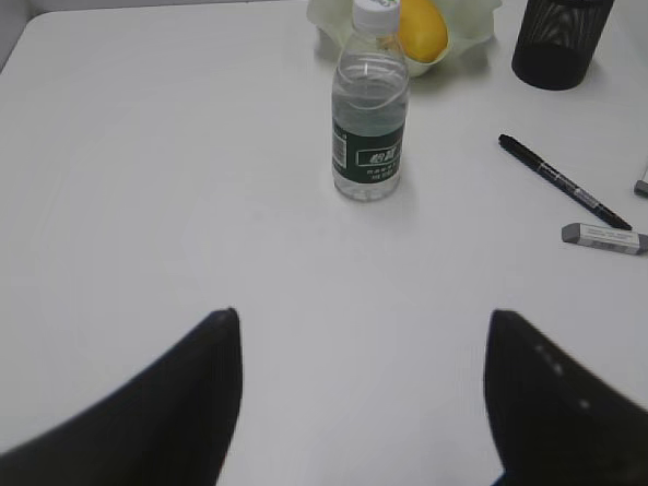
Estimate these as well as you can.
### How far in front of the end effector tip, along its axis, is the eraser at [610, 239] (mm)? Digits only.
292

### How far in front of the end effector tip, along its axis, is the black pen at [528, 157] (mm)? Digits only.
376

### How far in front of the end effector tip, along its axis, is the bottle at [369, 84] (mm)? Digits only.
284

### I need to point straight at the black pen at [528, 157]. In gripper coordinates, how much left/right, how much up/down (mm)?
right 158; down 61

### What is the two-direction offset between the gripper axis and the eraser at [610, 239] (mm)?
right 202; down 104

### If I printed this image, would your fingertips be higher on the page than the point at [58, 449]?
yes

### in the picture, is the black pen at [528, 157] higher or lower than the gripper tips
higher

